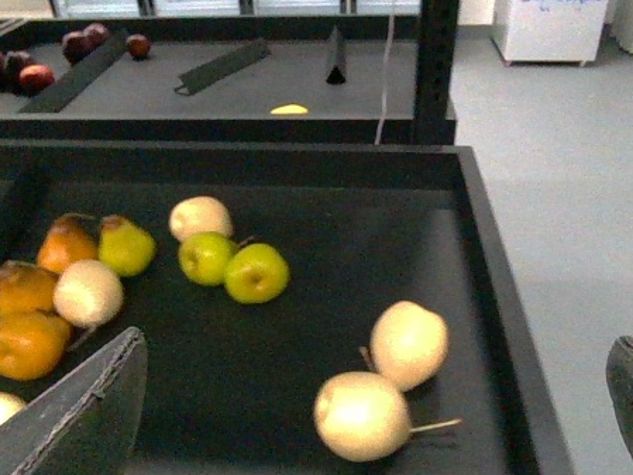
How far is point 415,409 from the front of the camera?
1.832 ft

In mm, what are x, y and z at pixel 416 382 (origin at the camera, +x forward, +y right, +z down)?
(556, 99, 144)

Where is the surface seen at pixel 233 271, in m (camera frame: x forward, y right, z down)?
(0.680, -0.100, 0.041)

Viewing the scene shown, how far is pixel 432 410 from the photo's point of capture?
1.821ft

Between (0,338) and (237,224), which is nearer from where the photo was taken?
(0,338)

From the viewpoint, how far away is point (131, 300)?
729mm

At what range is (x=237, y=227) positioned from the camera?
85.3 cm

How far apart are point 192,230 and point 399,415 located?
1.281 ft

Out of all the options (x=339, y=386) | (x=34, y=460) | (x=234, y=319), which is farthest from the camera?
(x=234, y=319)

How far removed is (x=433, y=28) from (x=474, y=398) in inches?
20.32

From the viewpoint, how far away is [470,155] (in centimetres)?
88.4

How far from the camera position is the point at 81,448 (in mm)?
79

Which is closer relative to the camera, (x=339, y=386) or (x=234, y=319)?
(x=339, y=386)

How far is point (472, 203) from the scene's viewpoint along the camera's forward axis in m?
0.780

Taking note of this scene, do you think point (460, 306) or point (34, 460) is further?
point (460, 306)

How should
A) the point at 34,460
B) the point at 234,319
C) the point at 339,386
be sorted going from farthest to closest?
the point at 234,319
the point at 339,386
the point at 34,460

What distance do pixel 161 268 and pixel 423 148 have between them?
0.437 m

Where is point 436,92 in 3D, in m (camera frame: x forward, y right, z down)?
(0.852, 0.184, -0.223)

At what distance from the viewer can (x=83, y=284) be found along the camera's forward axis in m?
0.658

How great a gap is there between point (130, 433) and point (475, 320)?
0.609m

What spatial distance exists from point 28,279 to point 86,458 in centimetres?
67.5

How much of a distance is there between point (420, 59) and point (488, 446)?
55.5cm

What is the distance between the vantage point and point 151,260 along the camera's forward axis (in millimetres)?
768
